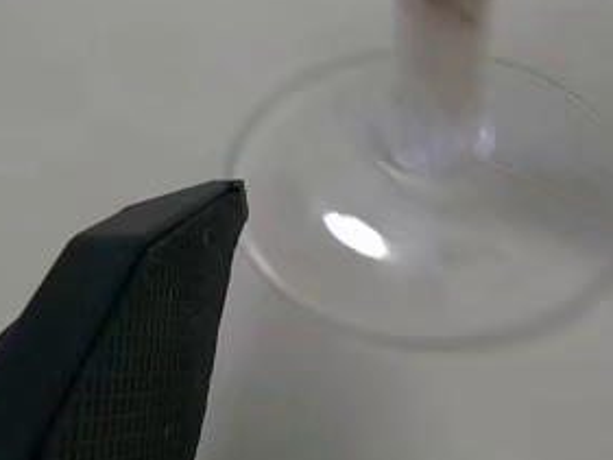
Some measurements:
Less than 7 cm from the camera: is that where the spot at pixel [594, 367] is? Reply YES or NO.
NO
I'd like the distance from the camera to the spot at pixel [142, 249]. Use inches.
approx. 3.1 in
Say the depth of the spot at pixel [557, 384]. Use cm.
approx. 11.8 cm
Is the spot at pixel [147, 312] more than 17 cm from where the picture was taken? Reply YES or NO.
NO
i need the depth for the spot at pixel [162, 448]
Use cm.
approx. 7.9 cm
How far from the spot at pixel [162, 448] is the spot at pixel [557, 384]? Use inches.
approx. 2.4 in
